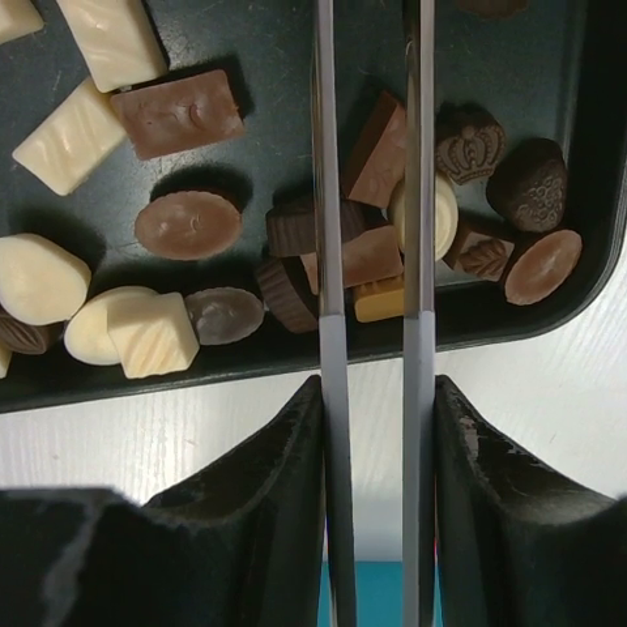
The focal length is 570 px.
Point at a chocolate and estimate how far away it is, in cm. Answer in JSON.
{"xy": [527, 186], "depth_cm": 20.7}
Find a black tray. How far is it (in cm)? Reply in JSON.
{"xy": [553, 64], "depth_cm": 20.0}
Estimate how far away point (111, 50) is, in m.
0.16
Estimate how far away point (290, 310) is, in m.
0.21
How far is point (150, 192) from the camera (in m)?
0.20
